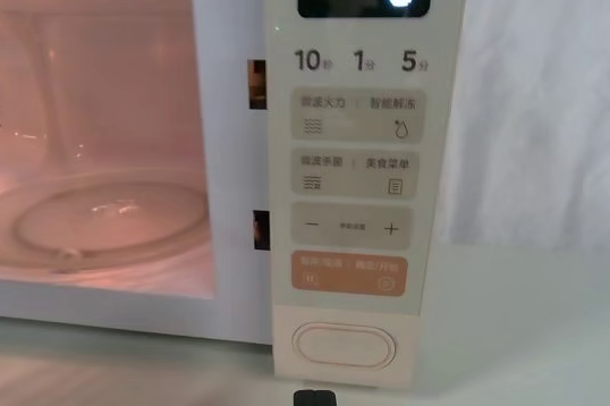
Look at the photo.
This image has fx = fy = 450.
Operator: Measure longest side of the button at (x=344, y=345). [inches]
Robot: approximately 2.2 in
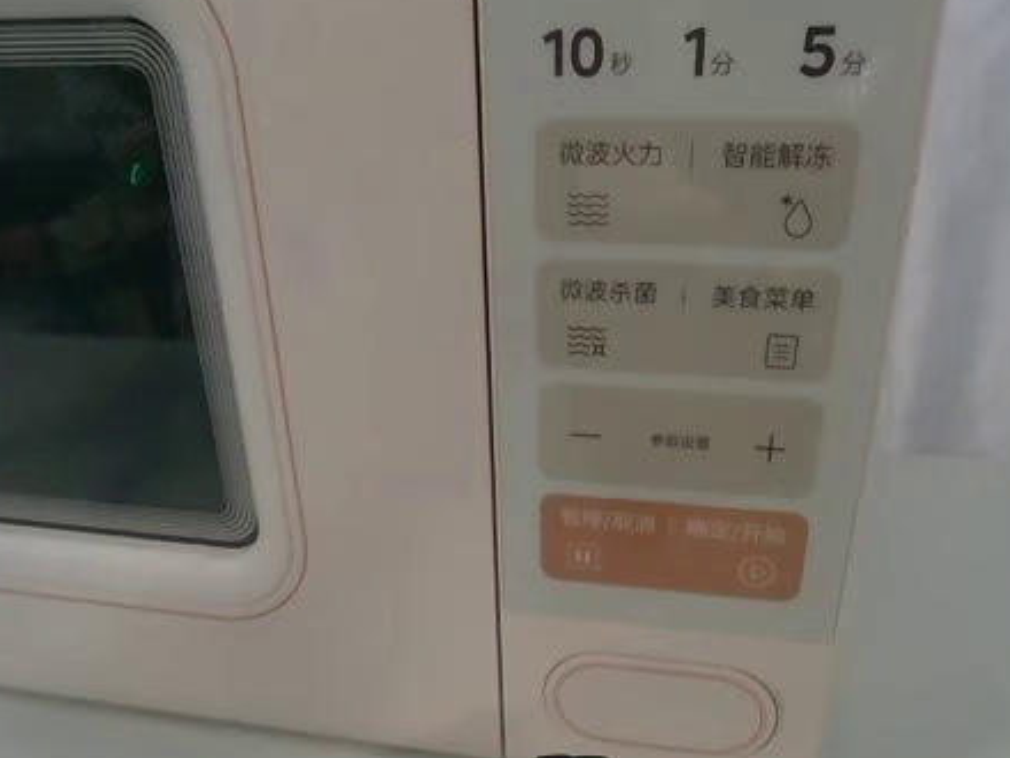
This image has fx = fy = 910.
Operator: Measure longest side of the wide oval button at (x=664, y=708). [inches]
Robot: approximately 2.3 in
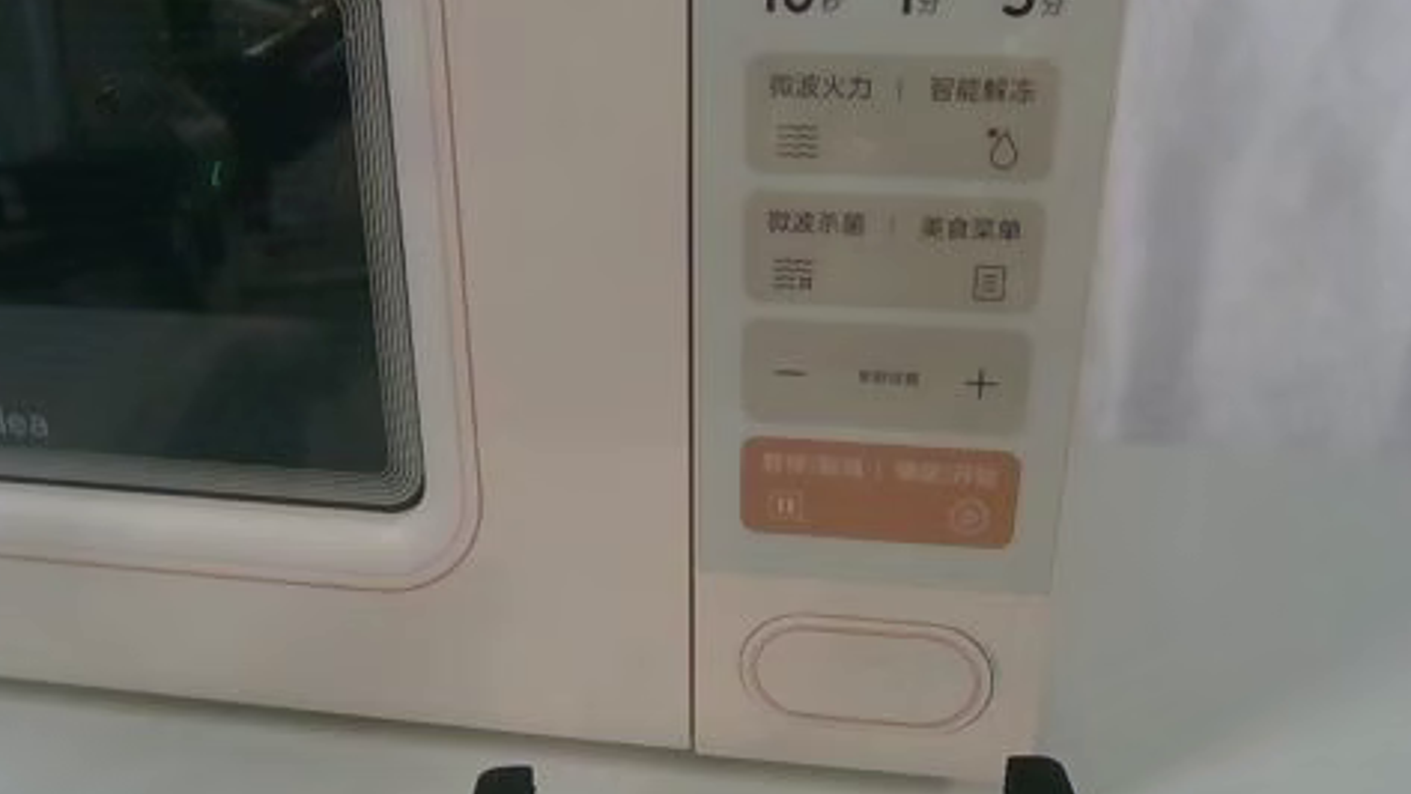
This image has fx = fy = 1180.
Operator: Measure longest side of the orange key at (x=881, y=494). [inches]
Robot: approximately 2.3 in
